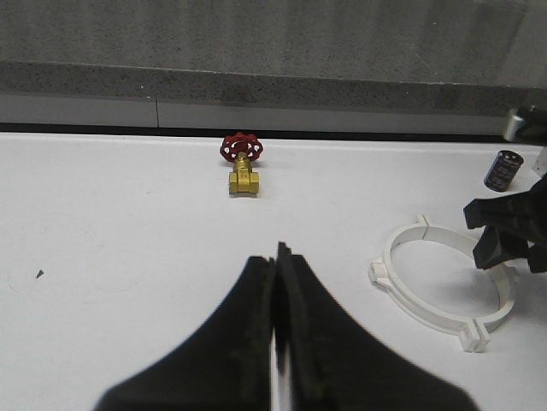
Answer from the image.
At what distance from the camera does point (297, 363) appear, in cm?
7.0 cm.
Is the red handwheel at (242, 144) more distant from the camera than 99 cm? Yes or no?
No.
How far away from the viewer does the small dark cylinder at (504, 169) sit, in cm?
52.5 cm.
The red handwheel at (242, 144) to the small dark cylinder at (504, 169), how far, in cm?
32.7 cm.
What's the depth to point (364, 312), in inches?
15.0 in.
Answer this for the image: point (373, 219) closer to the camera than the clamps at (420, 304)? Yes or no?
No.
